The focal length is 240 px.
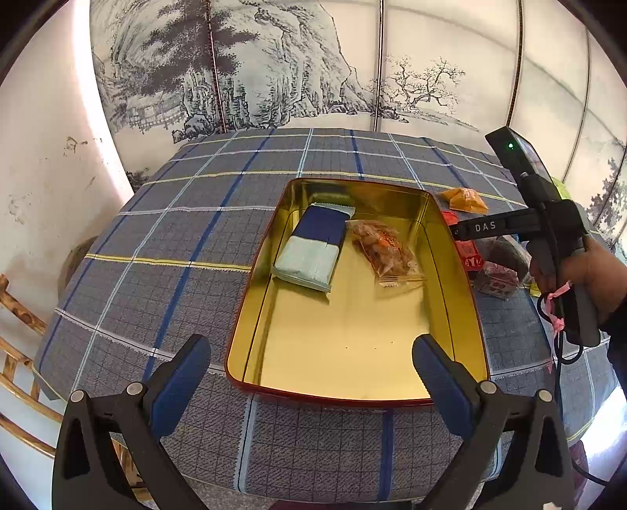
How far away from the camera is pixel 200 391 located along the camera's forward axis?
0.533 ft

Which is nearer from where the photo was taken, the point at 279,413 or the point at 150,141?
the point at 279,413

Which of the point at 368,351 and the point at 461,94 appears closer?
the point at 368,351

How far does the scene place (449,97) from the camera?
53.9 cm

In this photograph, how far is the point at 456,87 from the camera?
504 mm

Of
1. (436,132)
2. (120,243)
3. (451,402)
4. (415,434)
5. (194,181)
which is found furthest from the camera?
(436,132)

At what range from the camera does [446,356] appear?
0.261 ft

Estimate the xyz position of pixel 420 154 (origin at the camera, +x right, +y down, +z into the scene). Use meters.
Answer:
(0.249, -0.258, 0.472)

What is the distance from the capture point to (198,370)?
0.292ft

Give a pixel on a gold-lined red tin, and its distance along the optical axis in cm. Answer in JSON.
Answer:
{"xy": [459, 314], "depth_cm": 17.5}

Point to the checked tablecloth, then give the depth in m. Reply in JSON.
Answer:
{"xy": [176, 255], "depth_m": 0.264}

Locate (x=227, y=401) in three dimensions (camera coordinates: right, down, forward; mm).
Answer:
(-65, 105, 159)

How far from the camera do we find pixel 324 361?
0.607ft

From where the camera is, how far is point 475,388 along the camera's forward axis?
61mm

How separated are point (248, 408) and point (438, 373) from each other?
142 millimetres

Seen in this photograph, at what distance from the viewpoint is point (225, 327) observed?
203 millimetres

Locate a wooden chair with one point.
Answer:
(18, 311)

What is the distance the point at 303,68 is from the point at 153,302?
2.322 ft

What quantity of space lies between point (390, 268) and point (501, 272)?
0.423ft

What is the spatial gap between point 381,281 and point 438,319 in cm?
6.8
